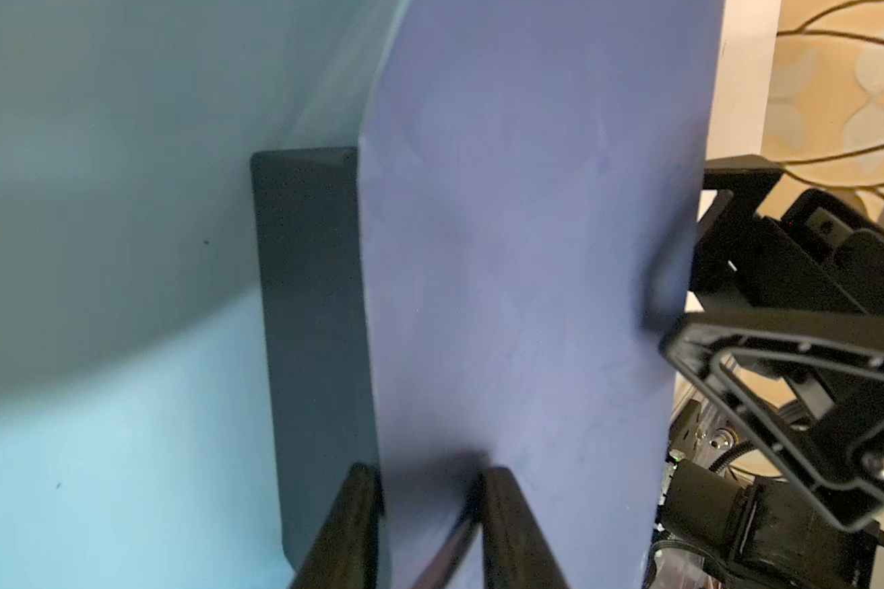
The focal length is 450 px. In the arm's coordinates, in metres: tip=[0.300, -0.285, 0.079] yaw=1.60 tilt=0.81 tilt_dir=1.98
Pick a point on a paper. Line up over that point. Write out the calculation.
Paper: at (523, 185)
Where the gripper would land: (429, 496)
Error right in the picture ~ 0.009 m
Error up in the picture ~ 0.061 m
Picture right, in the arm's axes = (cos(yaw), sin(yaw)) = (cos(1.60), sin(1.60)) = (-0.029, 1.000)
Picture up, in the arm's axes = (-sin(yaw), cos(yaw)) = (-1.000, -0.029)
Move = error right * picture right + error up * picture up = 0.009 * (-0.029, 1.000) + 0.061 * (-1.000, -0.029) = (-0.061, 0.007) m
Target = tip + move = (0.300, -0.285) + (-0.061, 0.007) = (0.239, -0.278) m
Length of the move = sqrt((-0.061)**2 + 0.007**2) = 0.061 m
Already lined up (within 0.02 m)? 0.061 >= 0.02, so no
